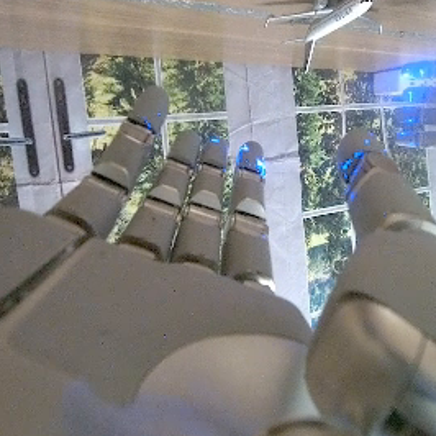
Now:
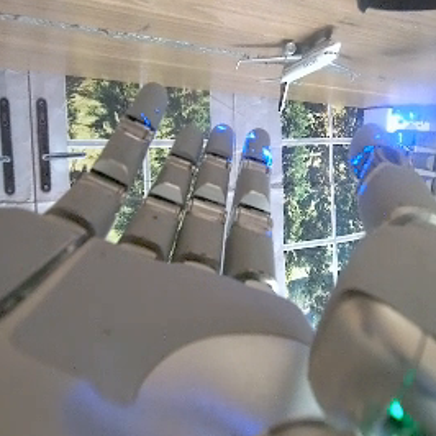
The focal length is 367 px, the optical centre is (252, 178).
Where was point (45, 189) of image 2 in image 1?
[68, 169]
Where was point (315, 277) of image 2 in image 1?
[334, 243]
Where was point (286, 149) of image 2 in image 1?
[300, 117]
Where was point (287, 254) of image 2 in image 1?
[306, 222]
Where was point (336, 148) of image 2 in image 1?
[349, 114]
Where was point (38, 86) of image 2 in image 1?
[54, 65]
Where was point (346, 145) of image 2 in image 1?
[358, 110]
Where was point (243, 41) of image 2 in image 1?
out of view
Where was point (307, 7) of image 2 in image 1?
out of view
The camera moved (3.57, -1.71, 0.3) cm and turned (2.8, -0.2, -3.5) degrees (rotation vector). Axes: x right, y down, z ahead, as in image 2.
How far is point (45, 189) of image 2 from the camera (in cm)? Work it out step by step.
Match in image 1: (68, 169)
Lens distortion: small
Corrected for the turn = (68, 169) rotated by (-2.8, 0.2, 3.5) degrees = (70, 176)
Parallax in x = 70 − 45 = 25 px
Pixels from centre = 70 − 252 = -182 px
Depth = (focal length × move right − pixels from centre × move ahead) / parallax = (367 × 3.57 − (-182) × 0.3) / 25 = (1310.19 − (-54.6)) / 25 = 1364.79 / 25 = 54.6 cm
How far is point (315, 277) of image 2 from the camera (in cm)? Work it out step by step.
Match in image 1: (334, 243)
Lens distortion: small, but non-square pixels can throw off triangulation
Depth by eye ≈ 76.7 cm
